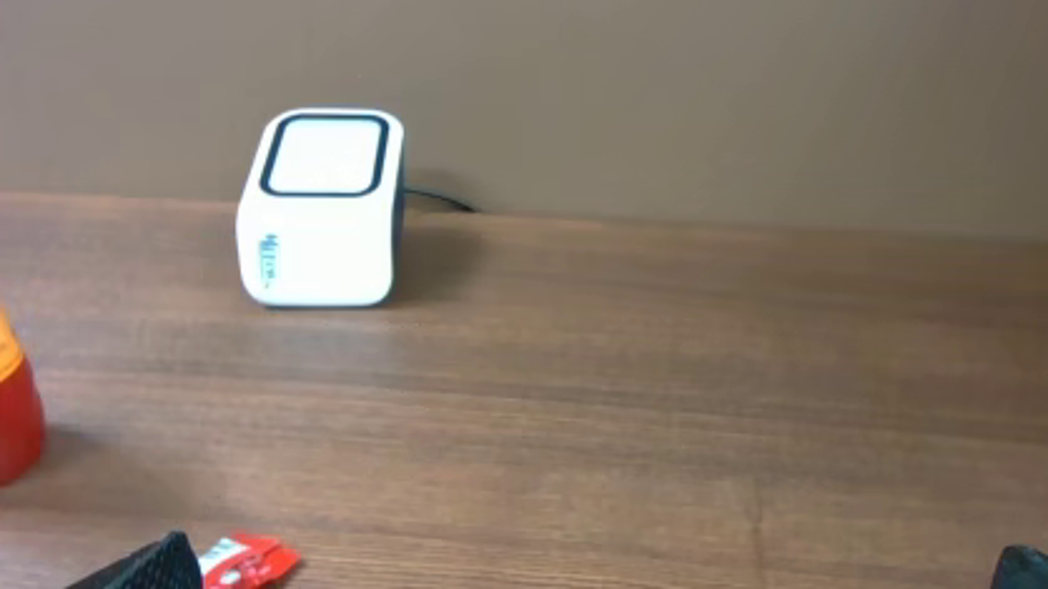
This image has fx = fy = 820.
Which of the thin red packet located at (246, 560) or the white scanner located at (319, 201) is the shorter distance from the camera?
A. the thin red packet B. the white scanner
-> A
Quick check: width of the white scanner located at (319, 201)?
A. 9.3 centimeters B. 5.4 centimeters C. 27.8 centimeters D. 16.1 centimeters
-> A
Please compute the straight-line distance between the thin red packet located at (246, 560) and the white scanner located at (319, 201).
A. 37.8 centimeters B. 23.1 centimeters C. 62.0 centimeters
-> B
